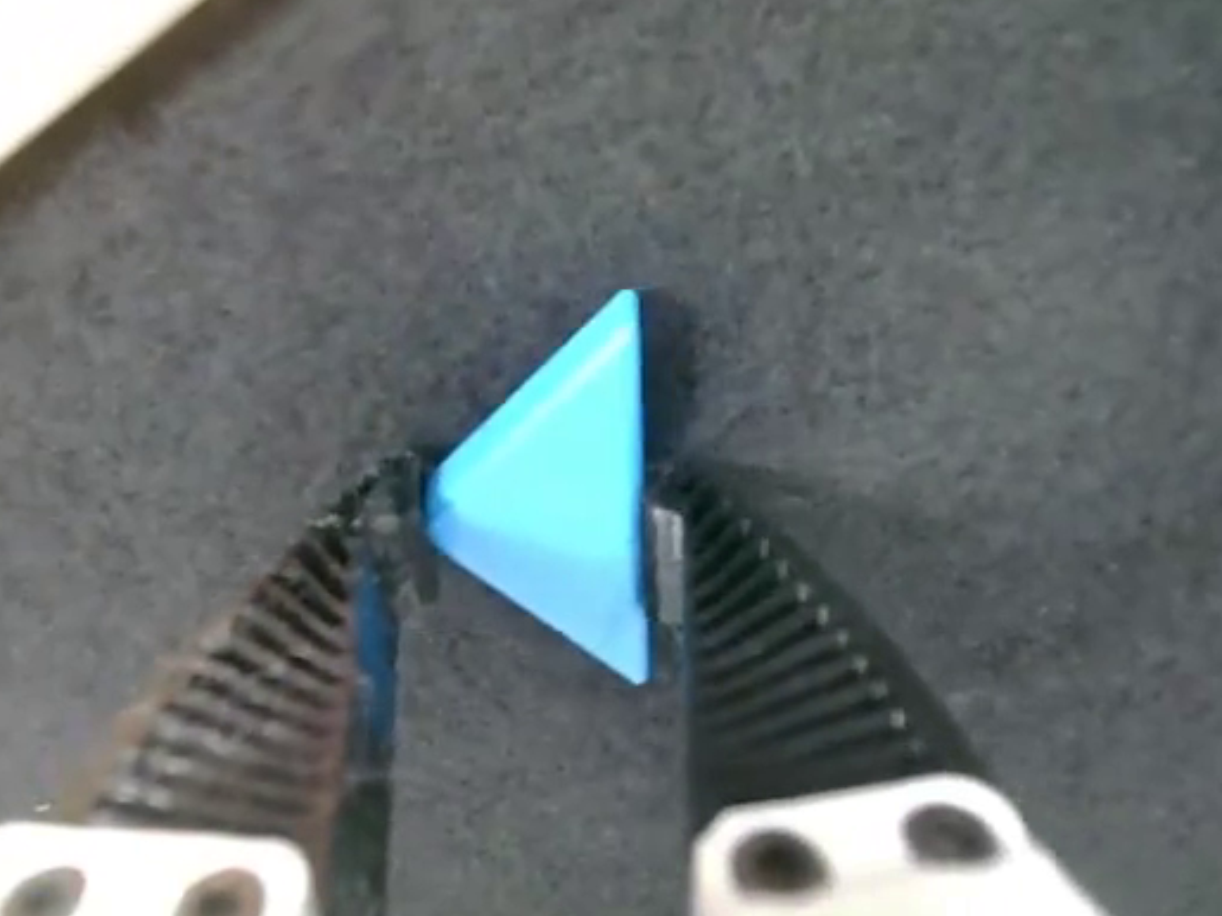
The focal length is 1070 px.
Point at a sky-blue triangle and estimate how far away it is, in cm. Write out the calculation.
Pixel: (565, 497)
Edge pixels: (427, 493), (643, 487)
Span in the image = sqrt((643 - 427)^2 + (493 - 487)^2) = 216 px
True span: about 2.4 cm
Depth = focal length * true span / span in the image = 1070 * 2.4 / 216 = 11.9 cm
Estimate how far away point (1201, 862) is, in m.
0.14
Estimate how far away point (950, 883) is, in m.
0.07
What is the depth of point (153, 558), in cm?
13.5
